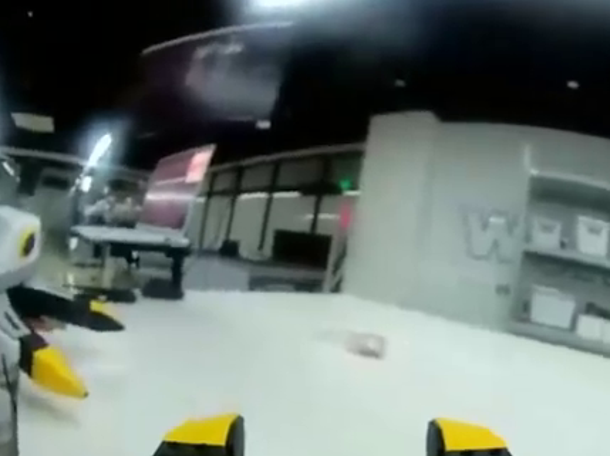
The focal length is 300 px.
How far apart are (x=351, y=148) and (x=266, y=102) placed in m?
3.50

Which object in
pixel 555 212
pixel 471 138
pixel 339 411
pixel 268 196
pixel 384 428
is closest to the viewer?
pixel 384 428

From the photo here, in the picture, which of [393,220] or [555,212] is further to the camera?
[393,220]

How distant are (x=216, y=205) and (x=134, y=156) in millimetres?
1780

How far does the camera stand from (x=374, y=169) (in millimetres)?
3014

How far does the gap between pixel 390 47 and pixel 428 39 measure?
362mm

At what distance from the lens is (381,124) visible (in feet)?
10.15

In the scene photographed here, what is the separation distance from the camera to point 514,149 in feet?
7.80

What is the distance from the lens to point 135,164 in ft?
14.59

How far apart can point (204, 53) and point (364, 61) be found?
2278mm

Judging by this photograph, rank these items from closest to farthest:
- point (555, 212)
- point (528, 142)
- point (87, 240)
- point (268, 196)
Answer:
point (87, 240)
point (555, 212)
point (528, 142)
point (268, 196)

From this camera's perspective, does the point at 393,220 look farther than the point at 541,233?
Yes

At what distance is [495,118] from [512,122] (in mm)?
186

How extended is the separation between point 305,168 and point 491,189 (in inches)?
104.82

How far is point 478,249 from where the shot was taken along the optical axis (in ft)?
7.93

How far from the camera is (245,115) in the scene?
0.69 m

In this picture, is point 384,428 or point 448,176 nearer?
point 384,428

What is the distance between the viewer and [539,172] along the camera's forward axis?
1.66 m

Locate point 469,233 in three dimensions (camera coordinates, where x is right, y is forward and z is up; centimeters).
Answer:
(150.7, 249.4, -0.4)

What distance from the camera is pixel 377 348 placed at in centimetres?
44.3

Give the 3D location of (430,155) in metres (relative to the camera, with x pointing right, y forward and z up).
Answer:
(1.206, 2.755, 0.755)

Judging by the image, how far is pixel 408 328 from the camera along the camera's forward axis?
2.343 ft

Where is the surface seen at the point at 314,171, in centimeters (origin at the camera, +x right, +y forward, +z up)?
(13.6, 431.3, 82.4)
